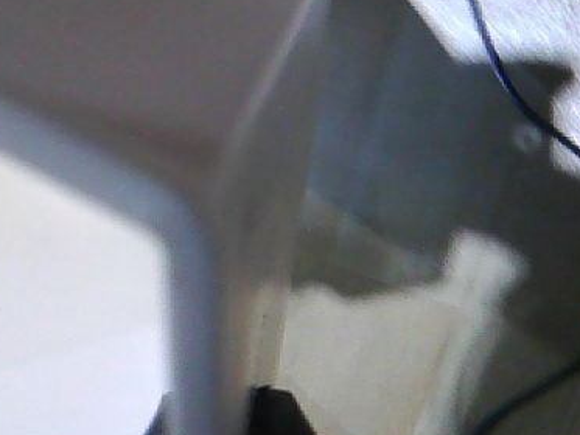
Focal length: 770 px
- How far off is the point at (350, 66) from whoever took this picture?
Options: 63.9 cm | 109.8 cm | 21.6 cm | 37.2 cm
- 63.9 cm
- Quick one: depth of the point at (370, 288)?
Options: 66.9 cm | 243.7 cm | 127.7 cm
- 66.9 cm
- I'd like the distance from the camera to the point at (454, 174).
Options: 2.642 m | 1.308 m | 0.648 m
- 0.648 m
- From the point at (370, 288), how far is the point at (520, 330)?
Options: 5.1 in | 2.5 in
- 5.1 in
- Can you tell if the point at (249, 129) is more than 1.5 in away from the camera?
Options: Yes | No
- Yes
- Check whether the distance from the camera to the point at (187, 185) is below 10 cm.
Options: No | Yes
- Yes
